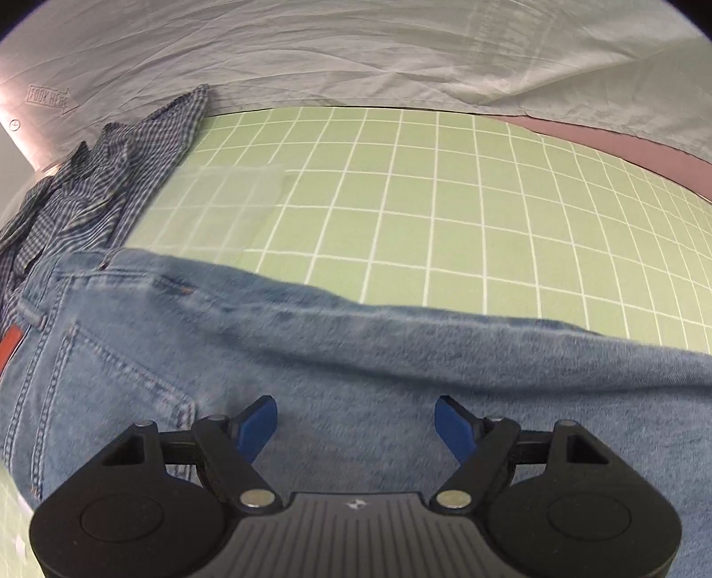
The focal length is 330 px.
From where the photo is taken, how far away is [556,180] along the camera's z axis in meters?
0.245

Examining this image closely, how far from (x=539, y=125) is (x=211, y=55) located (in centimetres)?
40.5

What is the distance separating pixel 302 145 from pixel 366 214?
12.1 centimetres

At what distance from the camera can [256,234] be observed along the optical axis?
238 mm

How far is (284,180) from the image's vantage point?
263 millimetres

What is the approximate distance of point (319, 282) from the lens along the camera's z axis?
214 millimetres

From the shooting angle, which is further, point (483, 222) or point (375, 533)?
point (483, 222)

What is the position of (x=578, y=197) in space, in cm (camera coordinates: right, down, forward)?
(20.1, -11.5, 23.5)

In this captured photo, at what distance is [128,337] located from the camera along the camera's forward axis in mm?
163

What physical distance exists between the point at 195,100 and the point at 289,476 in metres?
0.420

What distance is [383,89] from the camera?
0.296 meters

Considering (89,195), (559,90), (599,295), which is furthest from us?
(89,195)

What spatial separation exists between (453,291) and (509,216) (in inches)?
3.49

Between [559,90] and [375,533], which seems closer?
[375,533]

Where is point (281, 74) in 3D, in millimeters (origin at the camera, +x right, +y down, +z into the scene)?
(-88, -294, 303)

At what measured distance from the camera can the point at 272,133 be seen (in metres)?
0.305

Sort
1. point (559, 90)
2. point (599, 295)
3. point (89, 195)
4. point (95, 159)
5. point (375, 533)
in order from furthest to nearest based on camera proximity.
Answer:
point (95, 159), point (89, 195), point (559, 90), point (599, 295), point (375, 533)

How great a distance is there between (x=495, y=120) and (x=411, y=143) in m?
0.113

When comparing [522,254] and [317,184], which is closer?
[522,254]

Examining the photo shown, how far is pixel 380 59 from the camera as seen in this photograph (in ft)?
0.895

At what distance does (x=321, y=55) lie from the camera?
0.281m

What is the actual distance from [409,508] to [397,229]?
20.1cm

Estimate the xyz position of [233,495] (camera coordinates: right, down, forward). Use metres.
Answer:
(-0.026, 0.036, 0.060)
